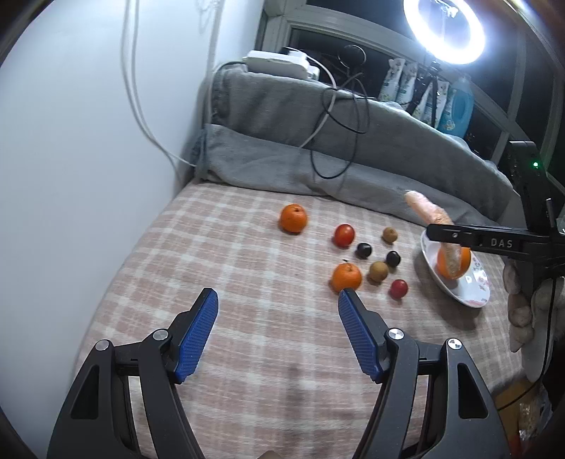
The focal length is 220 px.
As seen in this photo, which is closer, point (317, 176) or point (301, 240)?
point (301, 240)

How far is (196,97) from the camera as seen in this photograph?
0.318 m

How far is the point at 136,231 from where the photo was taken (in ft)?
0.840

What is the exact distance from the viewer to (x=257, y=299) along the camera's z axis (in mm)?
218

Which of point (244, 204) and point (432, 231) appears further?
point (244, 204)

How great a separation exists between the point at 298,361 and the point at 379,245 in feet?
0.753

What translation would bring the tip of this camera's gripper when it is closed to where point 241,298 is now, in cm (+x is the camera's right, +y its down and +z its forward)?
(-3.8, 3.2, 8.6)

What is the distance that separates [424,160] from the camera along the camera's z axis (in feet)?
1.200

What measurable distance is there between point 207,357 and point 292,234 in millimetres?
199

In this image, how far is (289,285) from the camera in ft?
0.787

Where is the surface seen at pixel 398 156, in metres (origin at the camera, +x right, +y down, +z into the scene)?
(0.245, -0.157, 0.374)

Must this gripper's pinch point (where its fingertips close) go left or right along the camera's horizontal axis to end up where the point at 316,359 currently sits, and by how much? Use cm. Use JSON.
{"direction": "right", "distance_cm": 3.6}

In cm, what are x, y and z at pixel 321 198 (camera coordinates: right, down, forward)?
(7.9, -6.6, 39.4)

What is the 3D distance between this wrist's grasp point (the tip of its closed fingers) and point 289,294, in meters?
0.104

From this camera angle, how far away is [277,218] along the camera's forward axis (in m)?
0.329

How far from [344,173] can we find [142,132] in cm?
33.0

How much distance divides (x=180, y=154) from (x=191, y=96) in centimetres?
10.8

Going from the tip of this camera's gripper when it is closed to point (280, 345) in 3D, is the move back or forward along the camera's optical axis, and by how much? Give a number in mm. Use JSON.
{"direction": "forward", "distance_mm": 54}

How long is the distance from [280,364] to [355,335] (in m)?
0.113

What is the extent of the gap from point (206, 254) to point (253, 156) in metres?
0.208

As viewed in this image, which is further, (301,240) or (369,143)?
(369,143)

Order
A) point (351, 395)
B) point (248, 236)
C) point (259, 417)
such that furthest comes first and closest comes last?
point (248, 236)
point (351, 395)
point (259, 417)

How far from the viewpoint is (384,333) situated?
74mm

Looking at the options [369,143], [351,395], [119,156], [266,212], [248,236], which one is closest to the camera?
[351,395]

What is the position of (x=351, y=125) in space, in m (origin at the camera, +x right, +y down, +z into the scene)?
(0.136, -0.201, 0.353)

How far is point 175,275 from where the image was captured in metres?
0.220

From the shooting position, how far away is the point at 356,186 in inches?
14.83
